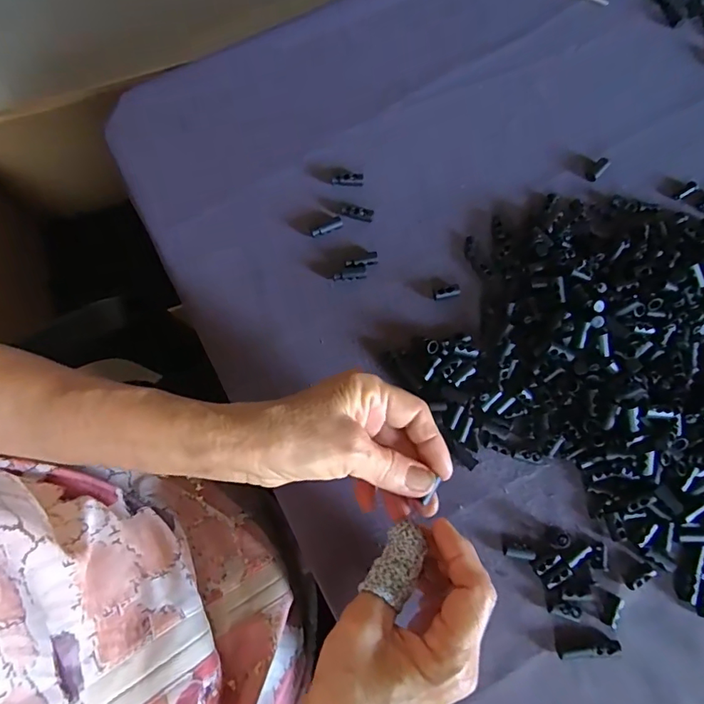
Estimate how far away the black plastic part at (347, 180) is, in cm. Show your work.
Edge pixels: (331, 180), (364, 180)
Real span ≈ 2.5 cm
Apparent span = 364 - 331 = 33 px
Focal length ≈ 500 px
Distance = focal length · real span / apparent span = 500 · 2.5 / 33 = 37.9 cm
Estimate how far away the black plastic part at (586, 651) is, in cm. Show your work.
Edge pixels: (560, 658), (621, 646)
Real span ≈ 3.7 cm
Apparent span = √((621 - 560)² + (658 - 646)²) = 62 px
Distance = focal length · real span / apparent span = 500 · 3.7 / 62 = 29.8 cm
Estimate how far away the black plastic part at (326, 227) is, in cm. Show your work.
Edge pixels: (311, 236), (342, 220)
Real span ≈ 2.6 cm
Apparent span = √((342 - 311)² + (236 - 220)²) = 35 px
Distance = focal length · real span / apparent span = 500 · 2.6 / 35 = 37.1 cm
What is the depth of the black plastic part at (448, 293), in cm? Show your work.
Edge pixels: (432, 296), (460, 288)
Real span ≈ 2.0 cm
Apparent span = √((460 - 432)² + (296 - 288)²) = 29 px
Distance = focal length · real span / apparent span = 500 · 2.0 / 29 = 34.5 cm
